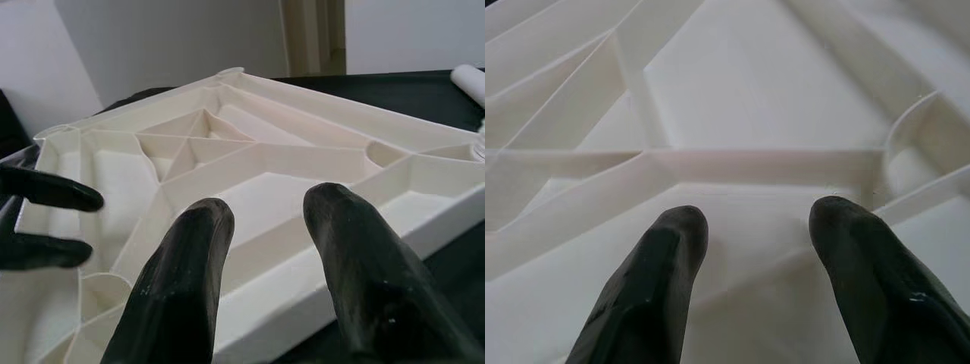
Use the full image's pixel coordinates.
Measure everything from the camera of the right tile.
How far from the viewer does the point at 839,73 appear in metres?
0.143

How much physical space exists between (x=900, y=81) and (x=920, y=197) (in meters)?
0.048

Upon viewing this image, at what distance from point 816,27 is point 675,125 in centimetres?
8.9

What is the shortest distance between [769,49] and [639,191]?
0.100 m

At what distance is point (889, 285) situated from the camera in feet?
0.199

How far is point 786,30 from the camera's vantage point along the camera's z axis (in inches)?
6.53

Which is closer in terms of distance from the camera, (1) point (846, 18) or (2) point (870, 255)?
(2) point (870, 255)

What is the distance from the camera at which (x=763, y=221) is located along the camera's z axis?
124 mm

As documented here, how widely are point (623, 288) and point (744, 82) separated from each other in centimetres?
12.5

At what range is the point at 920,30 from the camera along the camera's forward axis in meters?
0.131

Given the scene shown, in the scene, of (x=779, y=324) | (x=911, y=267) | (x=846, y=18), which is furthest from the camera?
(x=846, y=18)

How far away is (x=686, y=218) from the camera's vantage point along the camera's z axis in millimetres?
89

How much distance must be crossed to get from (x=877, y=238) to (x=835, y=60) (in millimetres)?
106

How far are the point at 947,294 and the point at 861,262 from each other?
16mm

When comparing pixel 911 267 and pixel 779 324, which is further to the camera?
pixel 779 324

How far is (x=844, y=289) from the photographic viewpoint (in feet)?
0.253

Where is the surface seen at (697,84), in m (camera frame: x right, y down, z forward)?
(-0.018, -0.053, 0.166)

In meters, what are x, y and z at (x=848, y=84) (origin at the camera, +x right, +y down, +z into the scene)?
(0.053, -0.044, 0.138)

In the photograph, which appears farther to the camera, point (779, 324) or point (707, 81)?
point (707, 81)

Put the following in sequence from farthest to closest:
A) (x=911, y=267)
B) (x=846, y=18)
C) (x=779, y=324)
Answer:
(x=846, y=18) > (x=779, y=324) > (x=911, y=267)

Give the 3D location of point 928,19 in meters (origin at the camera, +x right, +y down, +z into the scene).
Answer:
(0.086, -0.071, 0.133)

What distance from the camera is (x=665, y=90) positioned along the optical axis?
0.172 meters

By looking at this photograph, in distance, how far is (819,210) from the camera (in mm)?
94
